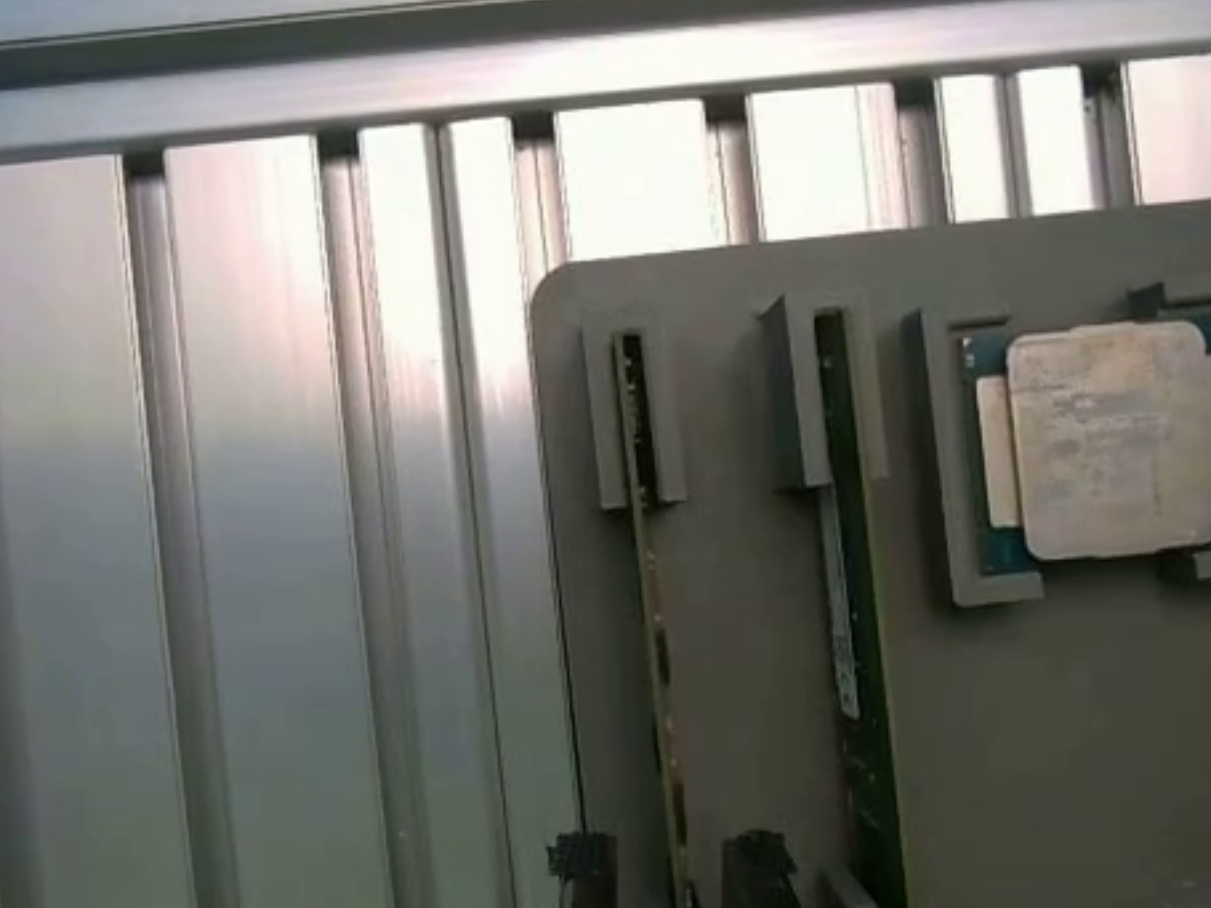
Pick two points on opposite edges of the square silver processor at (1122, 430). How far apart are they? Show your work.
Actual size ≈ 4.3 cm
Opposite edges: (1112, 326), (1134, 554)
Size in the image = √((1134 − 1112)² + (554 − 326)²) = 229 px
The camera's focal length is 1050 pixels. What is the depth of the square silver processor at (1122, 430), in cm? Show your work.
Depth = focal length × actual size ÷ size in the image = 1050 × 4.3 ÷ 229 = 19.7 cm
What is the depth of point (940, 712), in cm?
20.6
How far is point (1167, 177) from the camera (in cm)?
21.6
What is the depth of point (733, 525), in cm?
20.6
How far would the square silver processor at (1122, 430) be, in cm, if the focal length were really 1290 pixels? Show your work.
Depth = focal length × actual size ÷ size in the image = 1290 × 4.3 ÷ 229 = 24.2 cm
